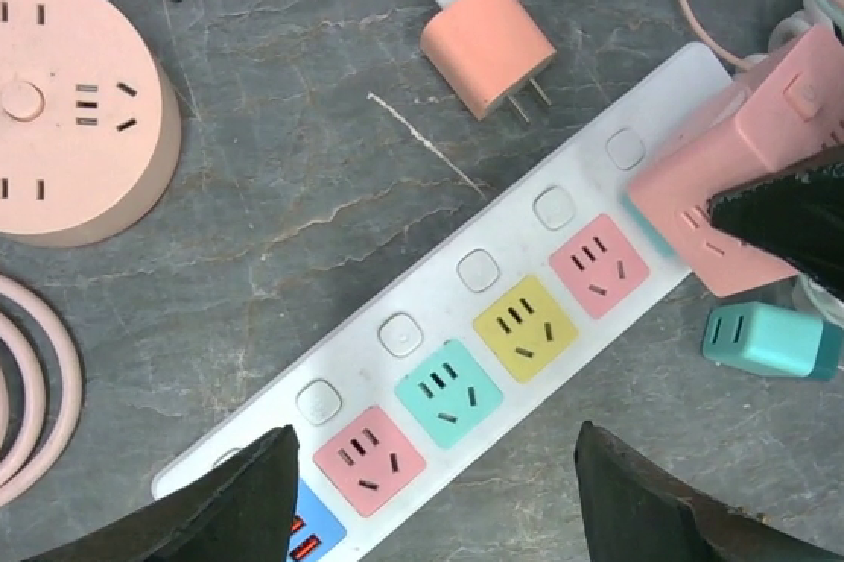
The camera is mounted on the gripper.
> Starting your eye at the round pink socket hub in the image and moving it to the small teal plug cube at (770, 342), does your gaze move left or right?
Right.
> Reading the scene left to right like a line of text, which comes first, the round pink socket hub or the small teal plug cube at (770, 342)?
The round pink socket hub.
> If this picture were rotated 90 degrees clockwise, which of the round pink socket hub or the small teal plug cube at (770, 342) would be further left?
The small teal plug cube.
